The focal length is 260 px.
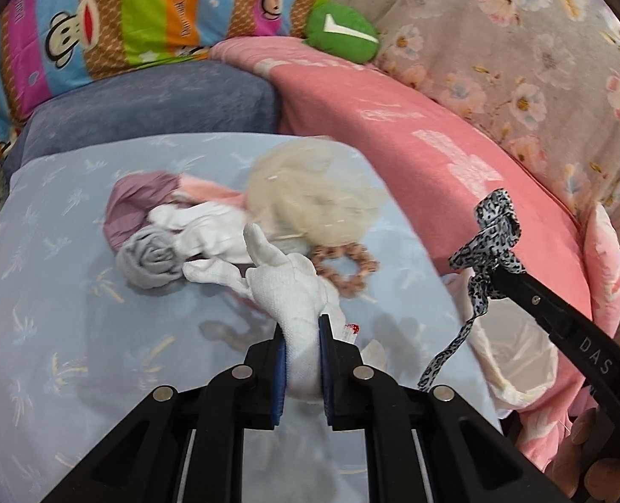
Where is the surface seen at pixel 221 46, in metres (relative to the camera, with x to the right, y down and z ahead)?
(-0.321, -0.756, 0.700)

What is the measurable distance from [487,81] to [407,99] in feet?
1.256

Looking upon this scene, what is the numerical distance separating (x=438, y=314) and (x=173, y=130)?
2.065 feet

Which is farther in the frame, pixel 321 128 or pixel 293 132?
pixel 293 132

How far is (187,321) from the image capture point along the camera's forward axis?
20.1cm

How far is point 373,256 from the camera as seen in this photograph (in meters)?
0.302

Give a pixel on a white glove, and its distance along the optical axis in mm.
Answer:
[287,276], 120 mm

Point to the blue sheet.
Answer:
(45, 276)

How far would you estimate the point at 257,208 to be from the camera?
0.699 ft

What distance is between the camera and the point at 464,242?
41.9 cm

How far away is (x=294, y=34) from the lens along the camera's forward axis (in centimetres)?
86.1

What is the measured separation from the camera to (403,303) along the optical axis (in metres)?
0.272

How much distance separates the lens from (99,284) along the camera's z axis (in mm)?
191

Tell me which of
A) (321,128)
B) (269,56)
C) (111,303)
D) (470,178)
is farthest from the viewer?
(269,56)

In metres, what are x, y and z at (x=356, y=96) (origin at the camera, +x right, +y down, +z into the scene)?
(0.114, -0.380, 0.551)

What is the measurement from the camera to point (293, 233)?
241 millimetres

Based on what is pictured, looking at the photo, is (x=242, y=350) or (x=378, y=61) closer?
(x=242, y=350)

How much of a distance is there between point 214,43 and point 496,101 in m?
1.080

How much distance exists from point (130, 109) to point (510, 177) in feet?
3.266
